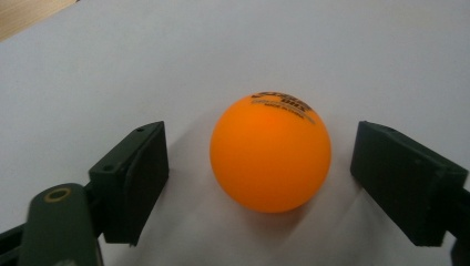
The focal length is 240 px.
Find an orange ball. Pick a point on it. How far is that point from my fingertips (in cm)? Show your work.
Where the fingertips would meet: at (256, 137), depth ~ 11.2 cm
Orange ball: at (272, 146), depth ~ 6.9 cm
Forward = object depth - fingertip depth = 6.9 - 11.2 = -4.3 cm
Right of the fingertips ~ 0.1 cm
Down from the fingertips ~ 0.2 cm
Distance = sqrt(forward**2 + right**2 + down**2) = sqrt((-4.3)**2 + 0.1**2 + 0.2**2) = 4.3 cm
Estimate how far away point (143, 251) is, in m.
0.089
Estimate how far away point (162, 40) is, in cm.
13.7
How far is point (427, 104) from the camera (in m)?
0.115
